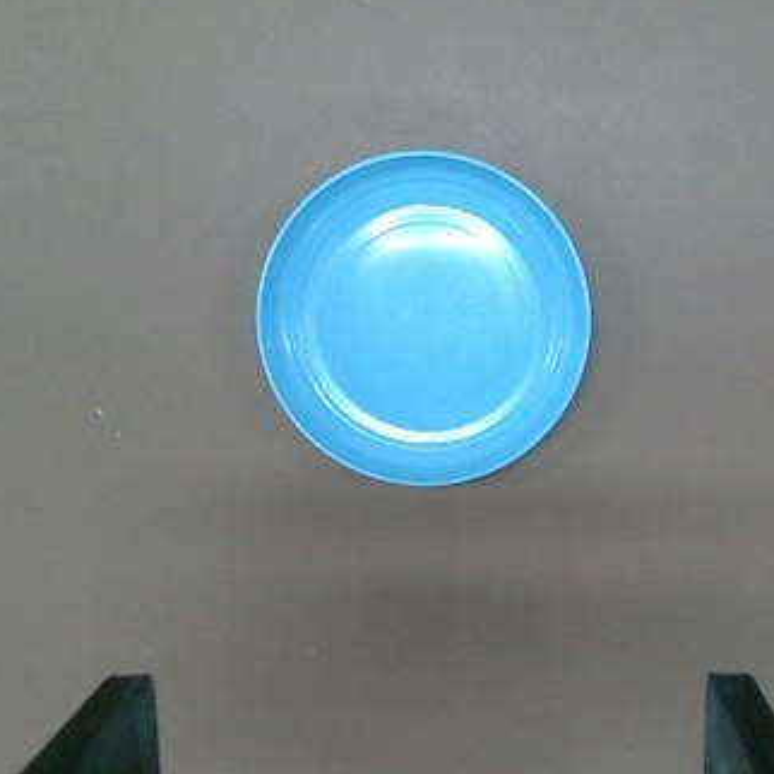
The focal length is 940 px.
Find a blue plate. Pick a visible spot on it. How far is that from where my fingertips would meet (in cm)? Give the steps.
Where the fingertips would meet: at (434, 696), depth ~ 16.4 cm
Blue plate: at (424, 308), depth ~ 56.7 cm
Ahead = object depth - fingertip depth = 56.7 - 16.4 = 40.3 cm
Right of the fingertips ~ -3.1 cm
Down from the fingertips ~ -8.4 cm
Distance = sqrt(ahead**2 + right**2 + down**2) = sqrt(40.3**2 + (-3.1)**2 + (-8.4)**2) = 41.3 cm
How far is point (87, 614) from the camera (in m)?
0.594
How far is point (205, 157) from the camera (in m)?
0.572
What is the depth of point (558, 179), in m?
0.568
